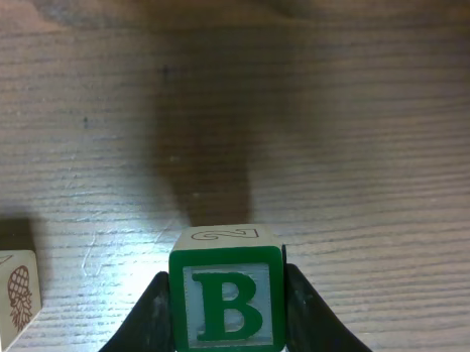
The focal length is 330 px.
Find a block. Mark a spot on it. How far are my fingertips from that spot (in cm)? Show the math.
Where the fingertips would meet: pixel (218, 300), depth ≈ 9.5 cm
Block: pixel (225, 261), depth ≈ 8.4 cm
Ahead = object depth - fingertip depth = 8.4 - 9.5 = -1.1 cm
Right of the fingertips ≈ 0.2 cm
Down from the fingertips ≈ -1.4 cm
Distance = sqrt(ahead^2 + right^2 + down^2) = sqrt((-1.1)^2 + 0.2^2 + (-1.4)^2) = 1.8 cm
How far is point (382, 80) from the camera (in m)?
0.138
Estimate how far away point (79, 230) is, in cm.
13.8
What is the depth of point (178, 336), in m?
0.084
